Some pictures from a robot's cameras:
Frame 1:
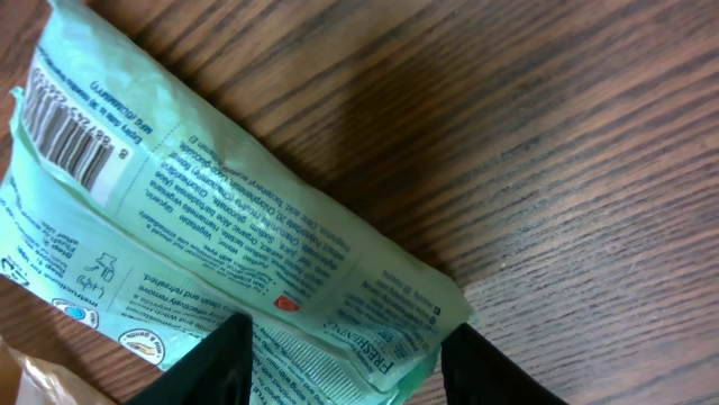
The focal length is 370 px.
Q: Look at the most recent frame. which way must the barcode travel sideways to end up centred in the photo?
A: right
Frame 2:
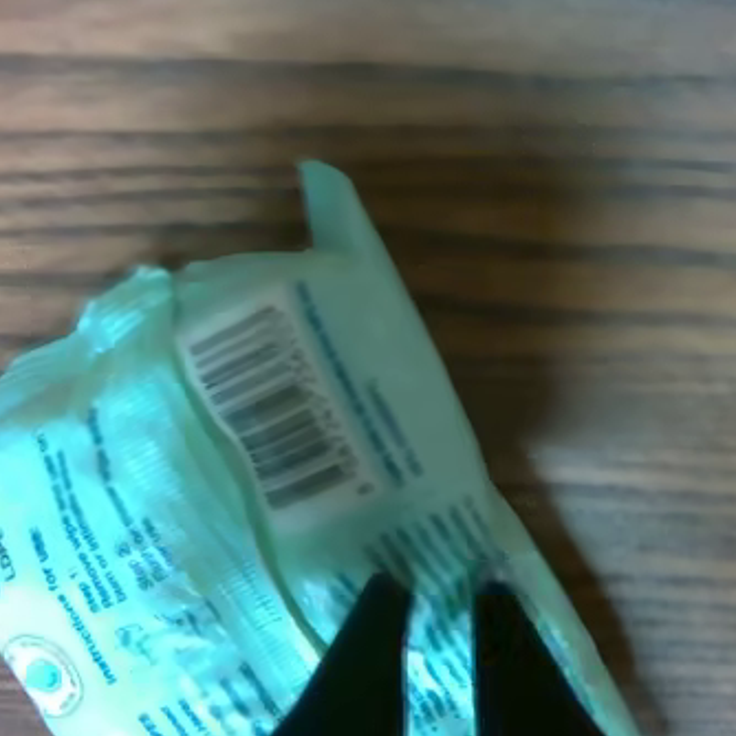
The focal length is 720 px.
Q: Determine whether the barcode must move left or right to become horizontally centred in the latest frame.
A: right
